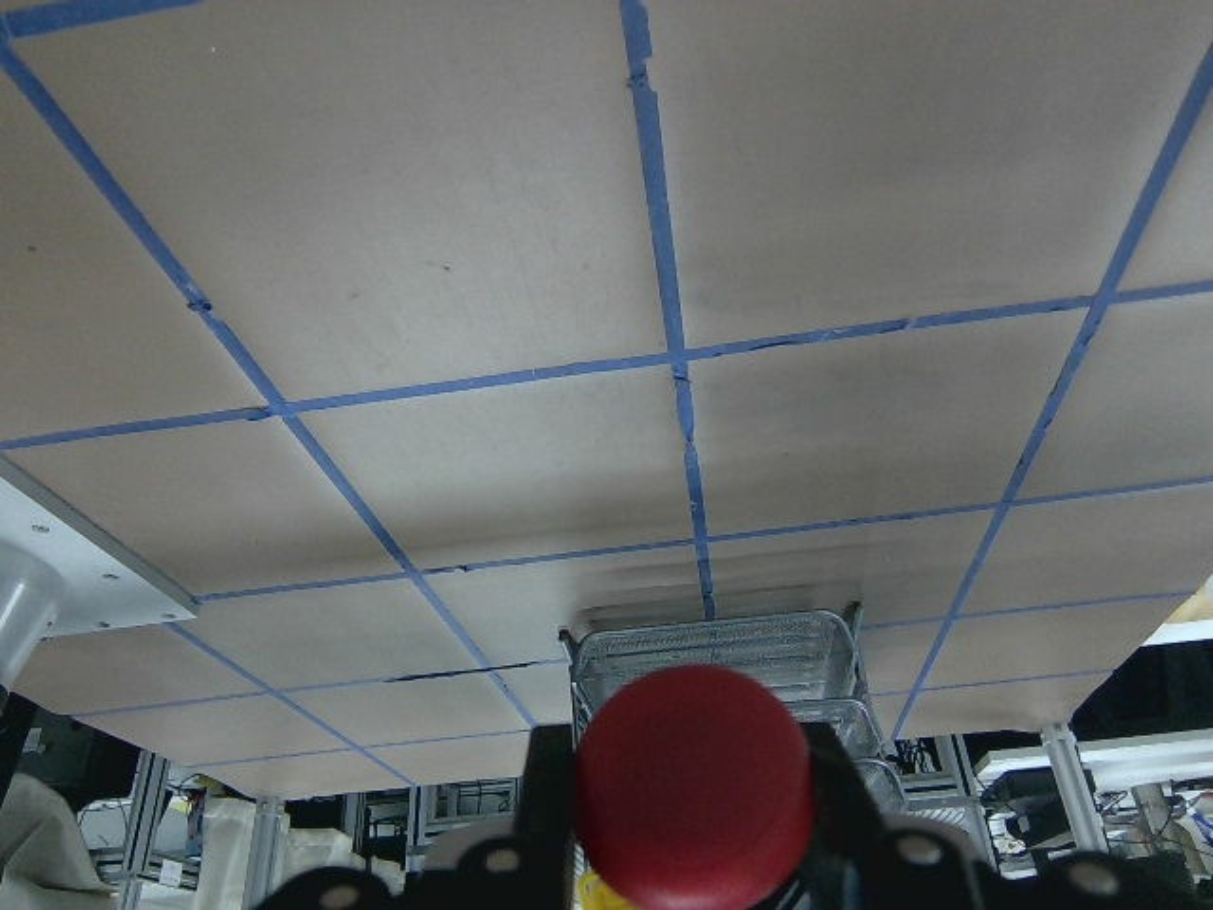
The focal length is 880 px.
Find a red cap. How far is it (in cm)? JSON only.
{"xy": [692, 759], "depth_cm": 13.1}
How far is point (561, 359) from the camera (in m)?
0.509
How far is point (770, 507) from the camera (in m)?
0.670
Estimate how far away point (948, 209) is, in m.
0.427
